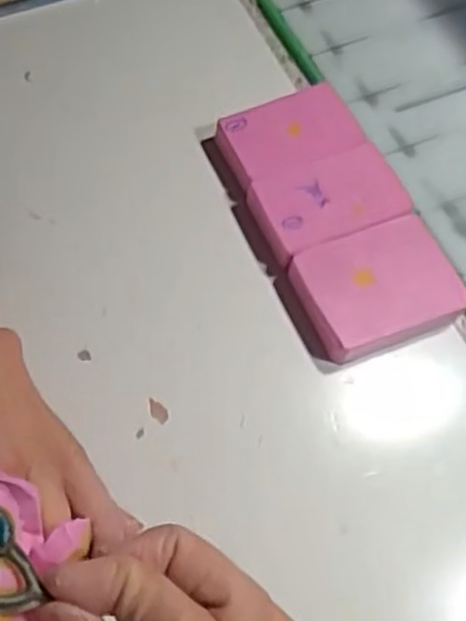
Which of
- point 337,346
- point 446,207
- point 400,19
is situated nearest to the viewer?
point 337,346

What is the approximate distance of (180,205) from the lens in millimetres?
398

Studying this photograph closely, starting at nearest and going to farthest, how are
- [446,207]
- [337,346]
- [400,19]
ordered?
[337,346] < [446,207] < [400,19]

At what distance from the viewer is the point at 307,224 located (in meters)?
0.37

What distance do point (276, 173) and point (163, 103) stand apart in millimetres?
87

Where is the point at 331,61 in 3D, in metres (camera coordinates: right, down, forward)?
(0.054, -0.142, 0.434)

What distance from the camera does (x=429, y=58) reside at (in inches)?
17.18

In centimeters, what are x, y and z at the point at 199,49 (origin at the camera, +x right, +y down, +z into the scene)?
(-2.1, -15.6, 43.9)

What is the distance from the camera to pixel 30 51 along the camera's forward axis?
424 millimetres

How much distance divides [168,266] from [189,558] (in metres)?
0.20

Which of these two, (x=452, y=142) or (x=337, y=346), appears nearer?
(x=337, y=346)

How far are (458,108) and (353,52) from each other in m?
0.07

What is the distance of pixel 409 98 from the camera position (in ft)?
1.39

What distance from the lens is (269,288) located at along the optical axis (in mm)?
379

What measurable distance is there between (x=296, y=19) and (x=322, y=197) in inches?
5.25

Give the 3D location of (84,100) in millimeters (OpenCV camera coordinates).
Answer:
(-86, -122, 418)

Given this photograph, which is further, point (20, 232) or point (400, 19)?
point (400, 19)

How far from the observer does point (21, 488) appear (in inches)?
8.34

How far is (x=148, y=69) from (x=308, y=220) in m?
0.14

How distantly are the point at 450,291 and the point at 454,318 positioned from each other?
0.51 inches

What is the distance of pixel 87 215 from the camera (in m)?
0.39

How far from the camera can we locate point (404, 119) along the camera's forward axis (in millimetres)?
420

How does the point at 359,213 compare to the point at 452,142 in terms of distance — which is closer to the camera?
the point at 359,213
